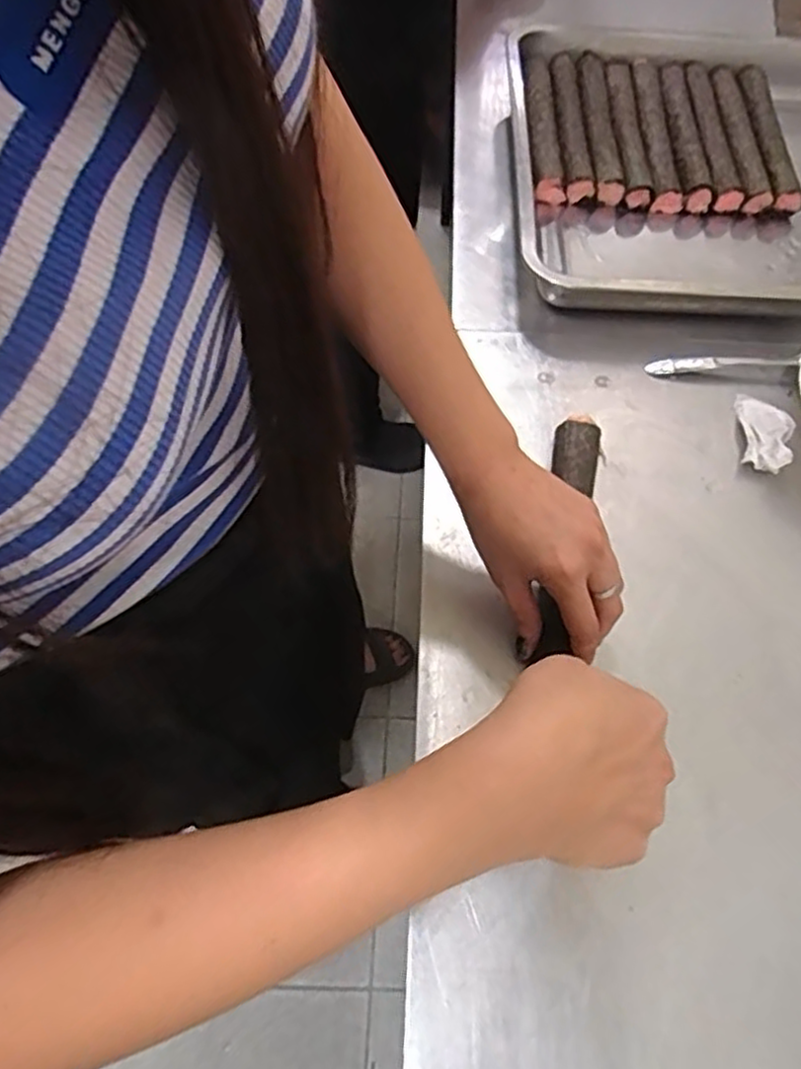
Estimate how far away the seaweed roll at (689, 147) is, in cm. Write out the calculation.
Opposite edges: (672, 62), (702, 214)
Physical size: about 15.4 cm
Size in pixels = sqrt((702 - 672)^2 + (214 - 62)^2) = 155 px
Focal length: about 720 px
Depth = focal length * physical size / size in pixels = 720 * 15.4 / 155 = 71.5 cm
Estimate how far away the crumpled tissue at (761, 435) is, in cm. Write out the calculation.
Opposite edges: (765, 402), (765, 473)
Physical size: about 5.4 cm
Size in pixels = 473 - 402 = 71 px
Depth = focal length * physical size / size in pixels = 720 * 5.4 / 71 = 54.8 cm
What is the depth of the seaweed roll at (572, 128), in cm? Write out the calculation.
Opposite edges: (562, 51), (581, 201)
Physical size: about 15.0 cm
Size in pixels = sqrt((581 - 562)^2 + (201 - 51)^2) = 151 px
Depth = focal length * physical size / size in pixels = 720 * 15.0 / 151 = 71.5 cm
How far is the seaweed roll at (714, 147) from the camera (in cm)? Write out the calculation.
Opposite edges: (699, 63), (730, 214)
Physical size: about 15.5 cm
Size in pixels = sqrt((730 - 699)^2 + (214 - 63)^2) = 154 px
Depth = focal length * physical size / size in pixels = 720 * 15.5 / 154 = 72.5 cm
